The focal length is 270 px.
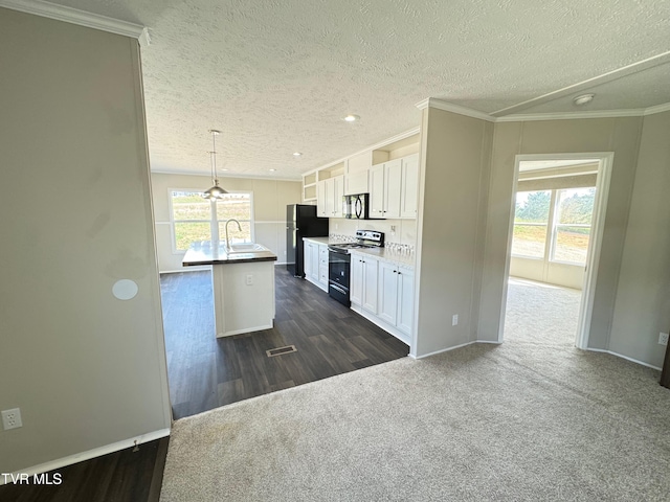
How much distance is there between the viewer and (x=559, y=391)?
2.33 m

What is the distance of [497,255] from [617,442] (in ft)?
5.79

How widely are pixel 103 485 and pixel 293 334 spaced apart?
2.11 meters

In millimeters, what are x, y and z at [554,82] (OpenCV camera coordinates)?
(1714, -1321, 2105)

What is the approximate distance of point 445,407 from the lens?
213 centimetres

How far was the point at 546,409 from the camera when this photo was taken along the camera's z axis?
6.95ft

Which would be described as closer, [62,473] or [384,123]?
[62,473]

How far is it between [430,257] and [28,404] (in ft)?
10.1

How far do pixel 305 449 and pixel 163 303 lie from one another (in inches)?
149

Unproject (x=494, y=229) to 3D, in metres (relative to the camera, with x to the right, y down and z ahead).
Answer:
(1.80, -0.24, 3.03)

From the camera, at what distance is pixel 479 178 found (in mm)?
2928

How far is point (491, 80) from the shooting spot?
2.10 meters

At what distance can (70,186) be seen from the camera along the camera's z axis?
1.51m

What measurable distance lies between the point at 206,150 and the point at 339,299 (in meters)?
3.32

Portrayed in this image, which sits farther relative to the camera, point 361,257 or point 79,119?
point 361,257

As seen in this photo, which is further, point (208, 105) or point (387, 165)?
point (387, 165)

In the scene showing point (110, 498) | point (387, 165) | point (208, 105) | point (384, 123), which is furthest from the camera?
point (387, 165)

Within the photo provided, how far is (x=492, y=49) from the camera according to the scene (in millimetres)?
1703

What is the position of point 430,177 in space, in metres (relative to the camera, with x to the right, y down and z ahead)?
(0.94, -0.73, 2.65)

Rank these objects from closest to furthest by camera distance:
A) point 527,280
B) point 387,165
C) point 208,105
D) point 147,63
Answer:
point 147,63
point 208,105
point 387,165
point 527,280

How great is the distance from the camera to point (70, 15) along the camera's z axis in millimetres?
1403

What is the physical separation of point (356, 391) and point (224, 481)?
113cm

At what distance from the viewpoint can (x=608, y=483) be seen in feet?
5.02
